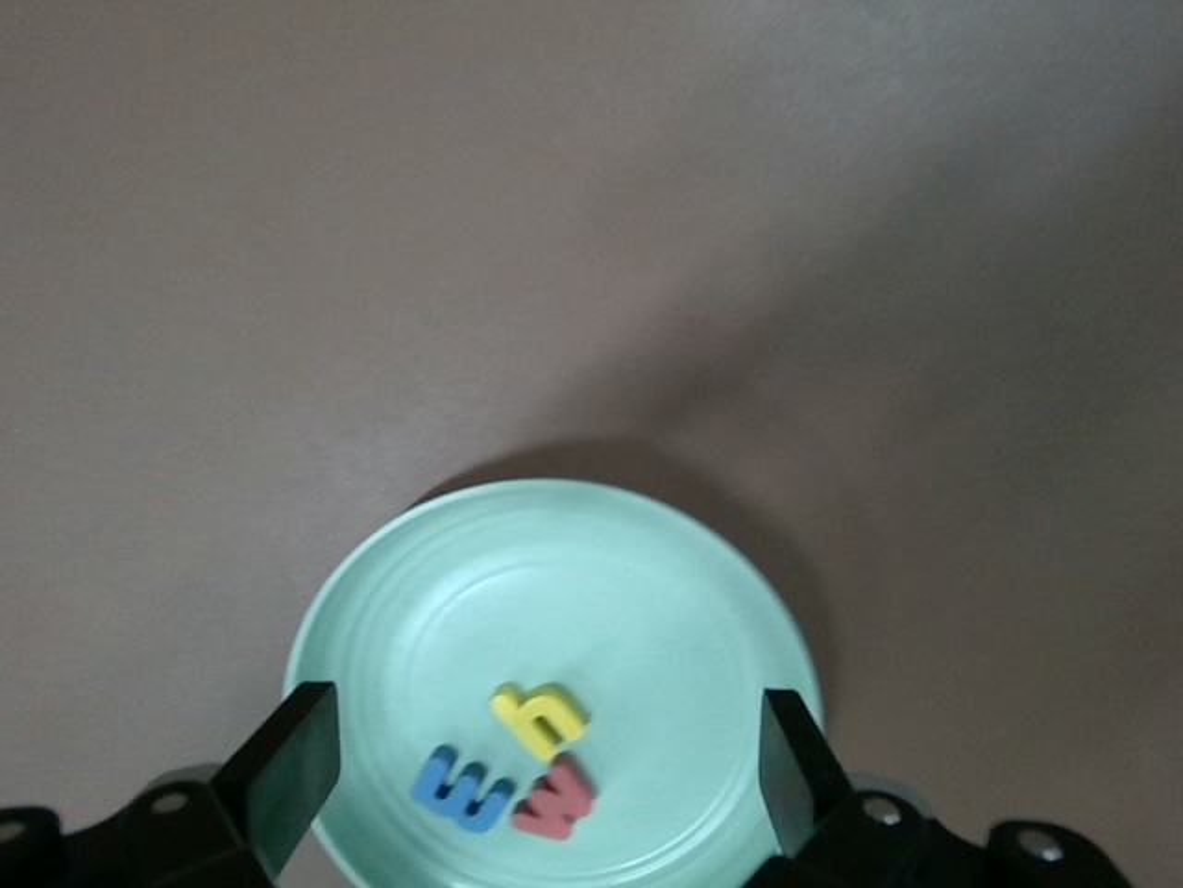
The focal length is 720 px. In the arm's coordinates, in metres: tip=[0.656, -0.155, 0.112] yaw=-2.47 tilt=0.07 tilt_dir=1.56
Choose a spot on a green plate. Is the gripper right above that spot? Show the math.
Green plate: pixel (610, 557)
Spot straight below the gripper: (584, 572)
Error right in the image ≈ 0.010 m
Error up in the image ≈ 0.006 m
Image right, in the arm's axes = (cos(yaw), sin(yaw)) = (cos(-2.47), sin(-2.47)) = (-0.783, -0.622)
Image up, in the arm's axes = (-sin(yaw), cos(yaw)) = (0.622, -0.783)
Move = error right · image right + error up · image up = 0.010 · (-0.783, -0.622) + 0.006 · (0.622, -0.783) = (-0.004, -0.011) m
New position = tip + move = (0.656, -0.155) + (-0.004, -0.011) = (0.652, -0.166) m
Length of the move = √((-0.004)² + (-0.011)²) = 0.012 m
Lined up (within 0.02 m)? 0.012 < 0.02, so yes
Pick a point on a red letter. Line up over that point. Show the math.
Red letter: pixel (555, 800)
Spot straight below the gripper: (584, 572)
Error right in the image ≈ -0.013 m
Error up in the image ≈ -0.095 m
Image right, in the arm's axes = (cos(yaw), sin(yaw)) = (cos(-2.47), sin(-2.47)) = (-0.783, -0.622)
Image up, in the arm's axes = (-sin(yaw), cos(yaw)) = (0.622, -0.783)
Move = error right · image right + error up · image up = -0.013 · (-0.783, -0.622) + (-0.095) · (0.622, -0.783) = (-0.049, 0.082) m
New position = tip + move = (0.656, -0.155) + (-0.049, 0.082) = (0.607, -0.073) m
Length of the move = √((-0.049)² + 0.082²) = 0.096 m
Already lined up (within 0.02 m)? 0.096 ≥ 0.02, so no
